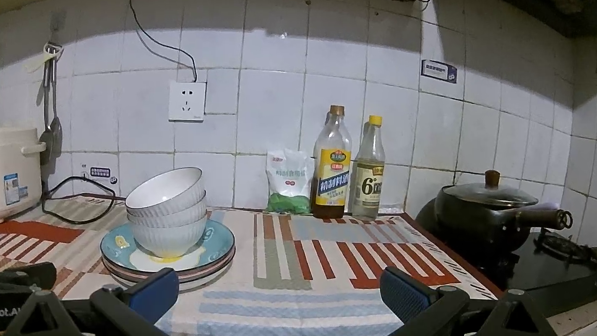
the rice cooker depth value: 51.1 cm
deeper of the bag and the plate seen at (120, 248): the bag
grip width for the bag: 10.1 cm
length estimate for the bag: 14.9 cm
